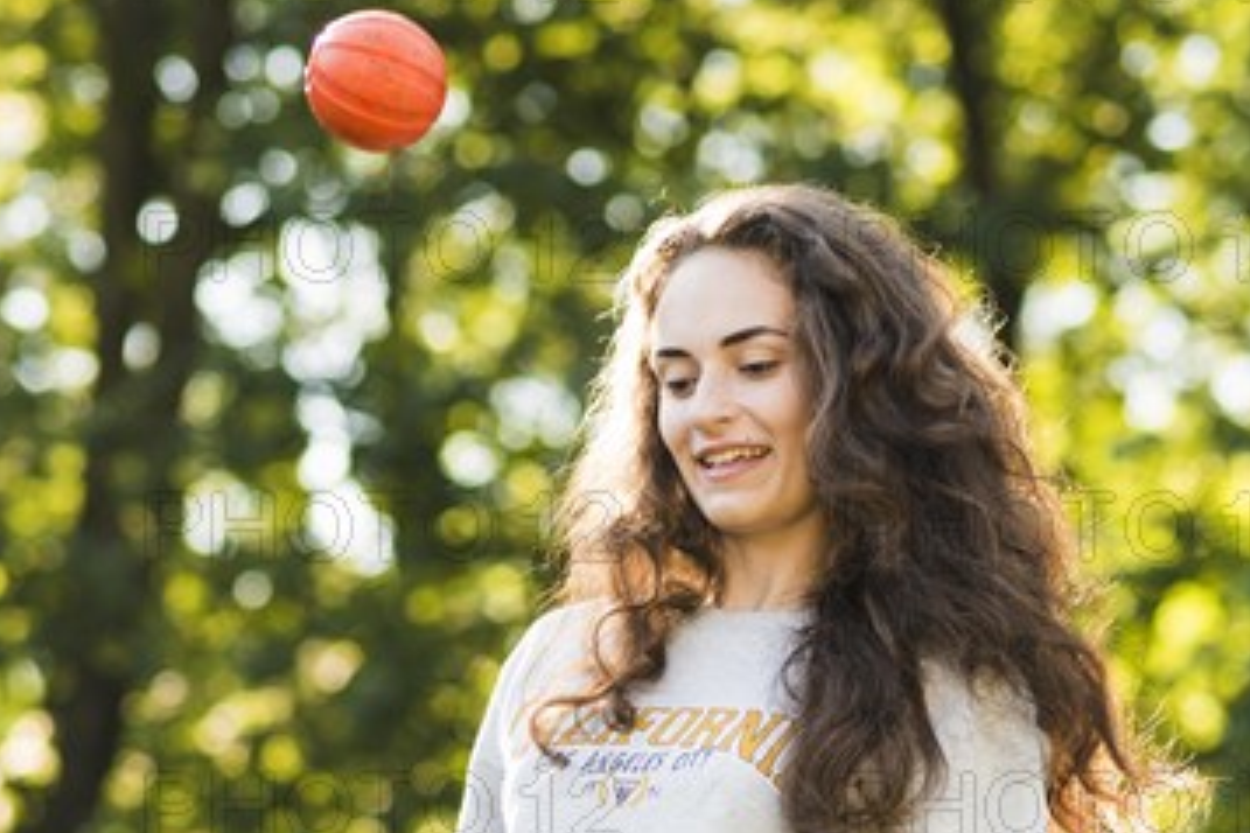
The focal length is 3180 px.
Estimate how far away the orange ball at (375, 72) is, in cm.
484.0
